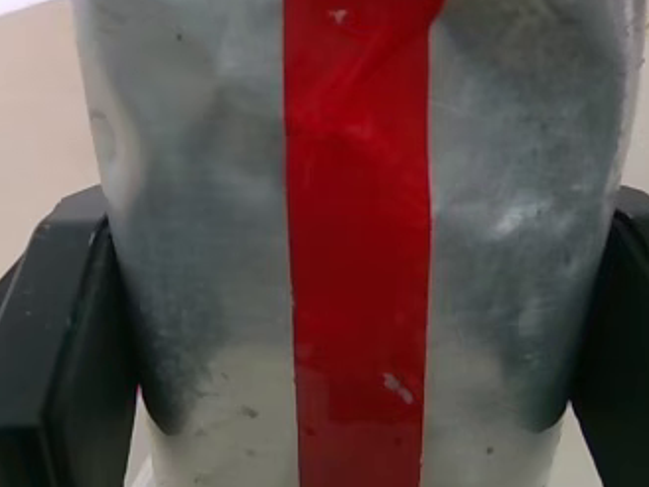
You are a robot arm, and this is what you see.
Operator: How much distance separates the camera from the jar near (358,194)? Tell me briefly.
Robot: The camera is separated from the jar near (358,194) by 6.2 centimetres.
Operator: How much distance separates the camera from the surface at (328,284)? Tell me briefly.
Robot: The camera is separated from the surface at (328,284) by 6.7 centimetres.
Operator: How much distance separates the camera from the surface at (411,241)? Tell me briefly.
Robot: The camera is separated from the surface at (411,241) by 6.5 centimetres.
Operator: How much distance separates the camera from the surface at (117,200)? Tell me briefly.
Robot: The camera is separated from the surface at (117,200) by 7.0 centimetres.
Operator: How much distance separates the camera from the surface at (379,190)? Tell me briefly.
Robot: The camera is separated from the surface at (379,190) by 6.2 centimetres.
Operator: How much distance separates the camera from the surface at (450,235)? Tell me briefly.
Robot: The camera is separated from the surface at (450,235) by 6.5 centimetres.
